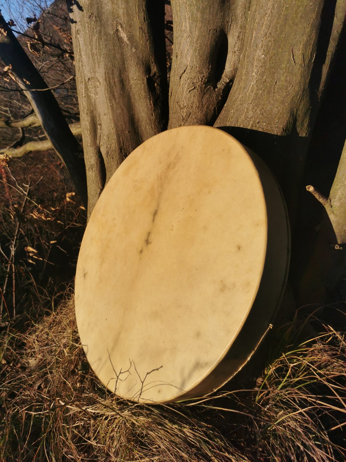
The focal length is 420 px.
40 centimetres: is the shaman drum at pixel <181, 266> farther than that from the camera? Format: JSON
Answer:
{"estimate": true}
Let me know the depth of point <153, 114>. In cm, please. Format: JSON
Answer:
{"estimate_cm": 102.6}
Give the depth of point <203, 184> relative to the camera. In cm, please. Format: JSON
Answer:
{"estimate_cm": 72.9}
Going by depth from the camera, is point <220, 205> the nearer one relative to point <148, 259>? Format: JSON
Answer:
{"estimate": true}
